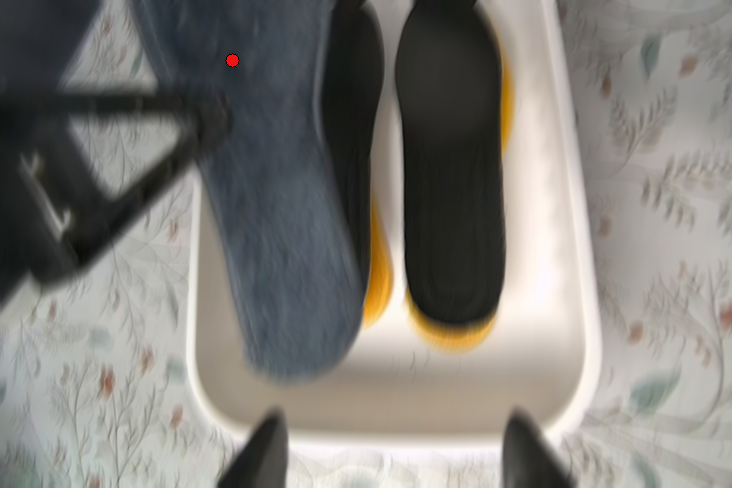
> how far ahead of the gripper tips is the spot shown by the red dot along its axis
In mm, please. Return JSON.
{"estimate_mm": 137}
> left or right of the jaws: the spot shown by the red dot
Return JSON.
{"estimate": "left"}
